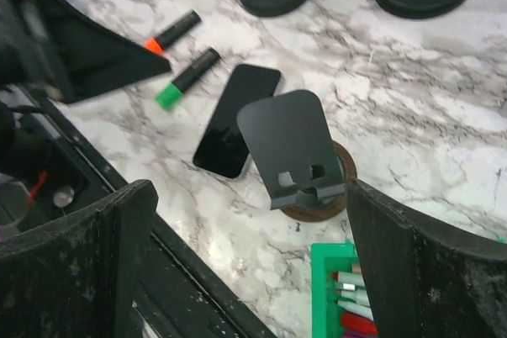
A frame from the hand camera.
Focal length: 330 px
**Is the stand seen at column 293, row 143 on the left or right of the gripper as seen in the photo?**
right

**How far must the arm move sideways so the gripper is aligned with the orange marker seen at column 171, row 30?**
4.9 in to the left

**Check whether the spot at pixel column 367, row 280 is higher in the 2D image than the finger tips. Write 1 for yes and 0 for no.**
0

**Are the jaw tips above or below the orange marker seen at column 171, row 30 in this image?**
below

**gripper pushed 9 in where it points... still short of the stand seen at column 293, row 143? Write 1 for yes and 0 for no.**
0

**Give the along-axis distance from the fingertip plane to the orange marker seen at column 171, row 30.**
14.2 in

